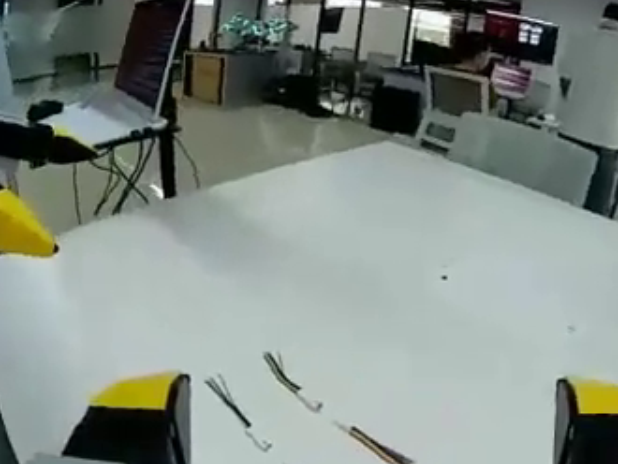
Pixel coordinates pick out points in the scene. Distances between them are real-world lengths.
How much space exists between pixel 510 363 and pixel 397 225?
0.361 metres

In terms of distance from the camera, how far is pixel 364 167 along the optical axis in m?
0.989

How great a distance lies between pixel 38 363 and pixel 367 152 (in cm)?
97.8

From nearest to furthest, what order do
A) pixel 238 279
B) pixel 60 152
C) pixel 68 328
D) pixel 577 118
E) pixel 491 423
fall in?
pixel 60 152, pixel 491 423, pixel 68 328, pixel 238 279, pixel 577 118

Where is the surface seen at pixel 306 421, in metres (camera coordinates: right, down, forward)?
(-0.007, 0.178, 0.339)

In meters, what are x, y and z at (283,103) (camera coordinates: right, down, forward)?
(-0.384, -1.801, 5.365)

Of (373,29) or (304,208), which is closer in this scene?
(304,208)

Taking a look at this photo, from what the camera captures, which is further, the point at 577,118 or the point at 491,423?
the point at 577,118

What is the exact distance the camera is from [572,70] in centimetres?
208.0

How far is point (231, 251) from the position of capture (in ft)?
1.943

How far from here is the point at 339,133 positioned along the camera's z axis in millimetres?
4309

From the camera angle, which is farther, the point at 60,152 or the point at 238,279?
the point at 238,279

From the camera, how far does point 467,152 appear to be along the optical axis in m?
1.149

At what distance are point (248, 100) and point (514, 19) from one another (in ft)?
11.658

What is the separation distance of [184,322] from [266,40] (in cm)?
570.3

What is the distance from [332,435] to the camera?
0.327 meters

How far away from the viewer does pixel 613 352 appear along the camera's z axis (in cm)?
40.5

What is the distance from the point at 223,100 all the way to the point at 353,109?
1751 mm

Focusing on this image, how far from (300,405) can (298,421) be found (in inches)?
0.82

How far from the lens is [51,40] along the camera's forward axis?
15.046 ft

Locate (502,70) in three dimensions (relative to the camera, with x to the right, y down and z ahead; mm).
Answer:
(1773, -1508, 3119)

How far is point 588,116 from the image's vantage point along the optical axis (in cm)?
202.8

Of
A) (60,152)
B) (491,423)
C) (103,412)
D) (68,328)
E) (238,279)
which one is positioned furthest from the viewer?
(238,279)
